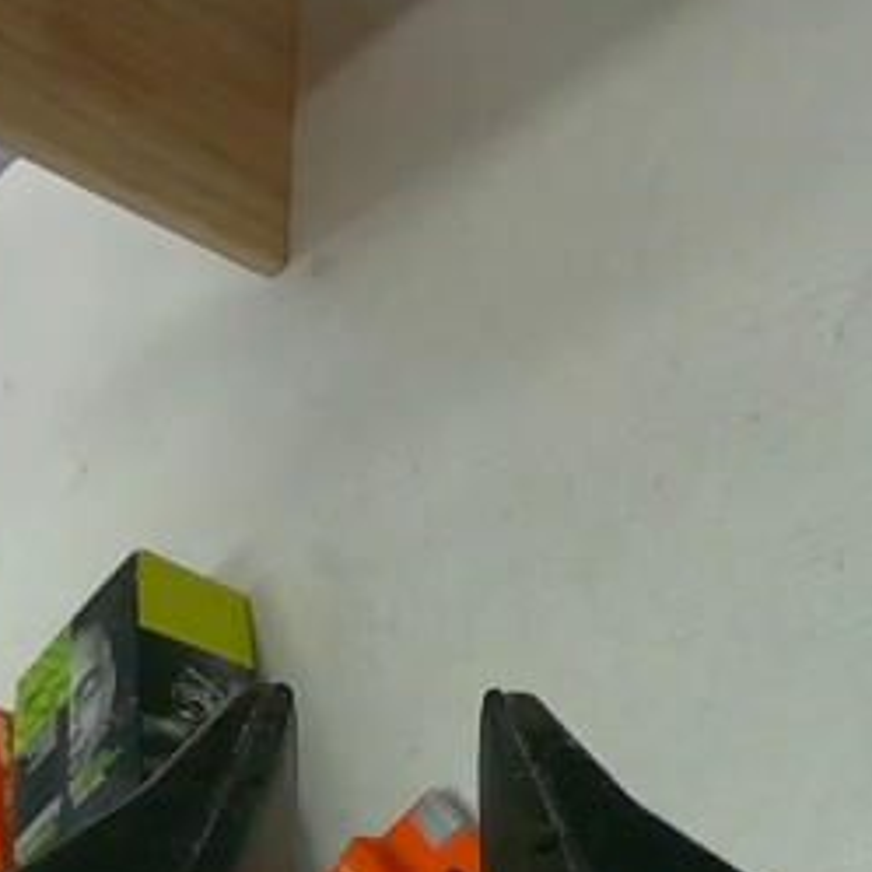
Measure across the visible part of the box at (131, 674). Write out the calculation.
Actual span: about 11.3 cm
Opposite edges: (16, 780), (225, 589)
Span in pixels = sqrt((225 - 16)^2 + (780 - 589)^2) = 283 px
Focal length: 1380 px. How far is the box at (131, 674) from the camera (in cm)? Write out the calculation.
Depth = focal length * actual span / span in pixels = 1380 * 11.3 / 283 = 55.1 cm
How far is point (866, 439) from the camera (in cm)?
37.8
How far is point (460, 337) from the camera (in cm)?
52.2
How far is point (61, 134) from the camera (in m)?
0.559
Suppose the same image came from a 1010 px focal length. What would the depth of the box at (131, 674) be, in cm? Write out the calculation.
Depth = focal length * actual span / span in pixels = 1010 * 11.3 / 283 = 40.3 cm
